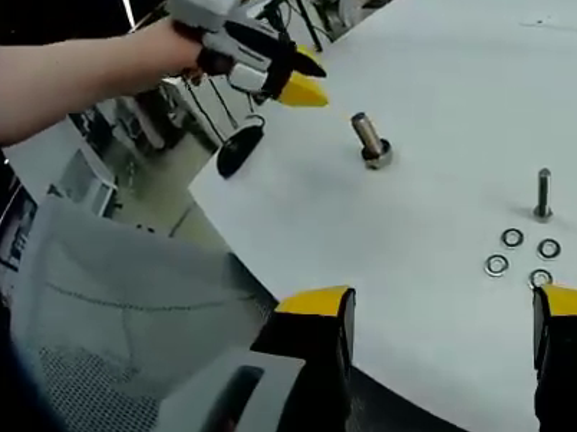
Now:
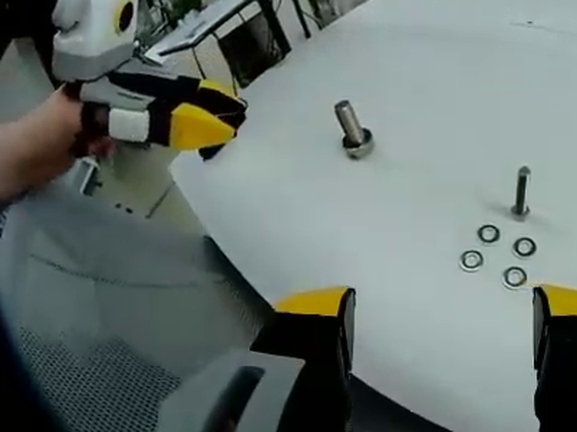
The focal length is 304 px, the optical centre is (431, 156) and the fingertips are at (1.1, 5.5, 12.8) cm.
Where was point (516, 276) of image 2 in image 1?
[541, 279]
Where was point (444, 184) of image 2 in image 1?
[464, 190]
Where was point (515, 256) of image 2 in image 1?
[540, 258]
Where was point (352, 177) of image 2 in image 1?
[371, 189]
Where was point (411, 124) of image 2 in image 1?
[428, 132]
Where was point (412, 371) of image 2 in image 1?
[435, 376]
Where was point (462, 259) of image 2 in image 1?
[487, 264]
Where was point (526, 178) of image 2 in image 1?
[546, 180]
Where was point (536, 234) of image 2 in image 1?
[559, 235]
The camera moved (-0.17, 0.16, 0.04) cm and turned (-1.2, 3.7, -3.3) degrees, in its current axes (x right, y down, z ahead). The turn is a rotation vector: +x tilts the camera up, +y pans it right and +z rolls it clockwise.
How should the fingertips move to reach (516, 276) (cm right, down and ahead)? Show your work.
In image 1: (541, 279)
Lens distortion: too large to triangulate
Depth by eye: about 22.2 cm
Right of the camera: about 6.7 cm
Down from the camera: about 9.5 cm
From the fingertips = (right, down, depth) - fingertips = (6.7, 9.5, 22.2) - (1.1, 5.5, 12.8) = (5.6, 4.0, 9.4) cm
Between the fingers? no
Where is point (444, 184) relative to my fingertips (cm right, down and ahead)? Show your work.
In image 1: (464, 190)
Lens distortion: small
With the camera's turn undone = (464, 190) rotated by (1.2, -3.7, 3.3) degrees = (442, 185)
Parallax in x = 442 - 444 = -2 px, too small to triangulate
Depth by eye: about 29.8 cm
Right of the camera = (x - centre x) * depth / focal length = (444 - 431) * 29.8 / 304 = 1.3 cm
Down from the camera = (y - centre y) * depth / focal length = (184 - 156) * 29.8 / 304 = 2.7 cm
From the fingertips = (right, down, depth) - fingertips = (1.3, 2.7, 29.8) - (1.1, 5.5, 12.8) = (0.2, -2.8, 17.0) cm
Between the fingers? no
